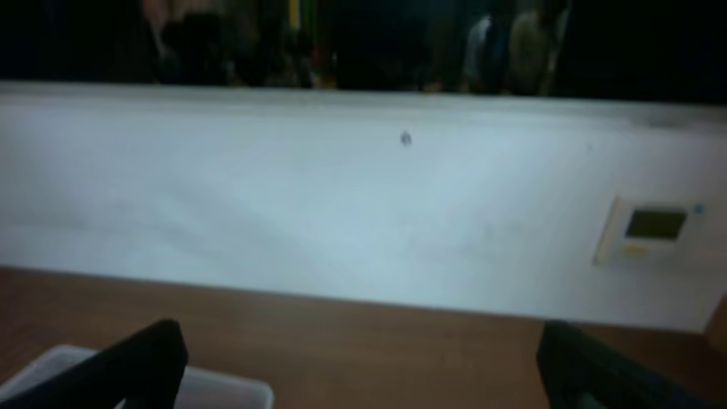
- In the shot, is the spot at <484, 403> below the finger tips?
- Yes
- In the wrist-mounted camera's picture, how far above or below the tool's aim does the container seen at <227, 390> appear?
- Down 321 mm
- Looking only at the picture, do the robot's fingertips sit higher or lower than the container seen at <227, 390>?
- Higher
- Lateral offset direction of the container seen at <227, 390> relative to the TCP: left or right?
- Left
